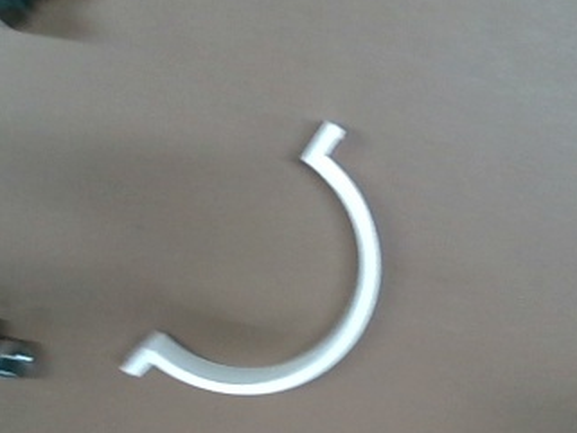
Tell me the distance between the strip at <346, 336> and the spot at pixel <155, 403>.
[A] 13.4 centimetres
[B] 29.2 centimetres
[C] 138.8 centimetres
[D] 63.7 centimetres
A
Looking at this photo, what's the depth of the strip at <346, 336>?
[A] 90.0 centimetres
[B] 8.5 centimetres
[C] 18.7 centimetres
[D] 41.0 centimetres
D
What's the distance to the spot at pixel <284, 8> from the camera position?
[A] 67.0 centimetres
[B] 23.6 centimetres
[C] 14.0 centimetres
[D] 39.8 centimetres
D
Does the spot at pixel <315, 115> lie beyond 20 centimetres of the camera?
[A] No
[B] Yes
B
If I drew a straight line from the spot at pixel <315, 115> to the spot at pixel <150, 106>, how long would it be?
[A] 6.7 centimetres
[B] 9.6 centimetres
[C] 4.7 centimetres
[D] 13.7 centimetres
B
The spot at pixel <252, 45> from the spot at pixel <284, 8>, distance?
2.7 centimetres.
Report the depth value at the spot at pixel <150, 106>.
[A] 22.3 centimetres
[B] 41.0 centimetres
B
